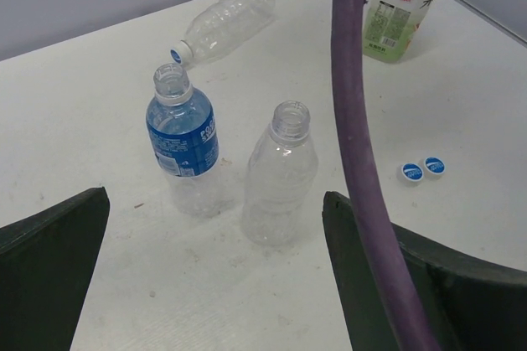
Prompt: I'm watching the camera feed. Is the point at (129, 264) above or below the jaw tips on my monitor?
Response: below

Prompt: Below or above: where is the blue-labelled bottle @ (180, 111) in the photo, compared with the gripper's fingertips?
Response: above

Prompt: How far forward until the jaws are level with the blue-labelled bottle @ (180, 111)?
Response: 13.8 cm

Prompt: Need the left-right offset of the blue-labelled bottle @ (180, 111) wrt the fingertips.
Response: 3.5 cm to the left

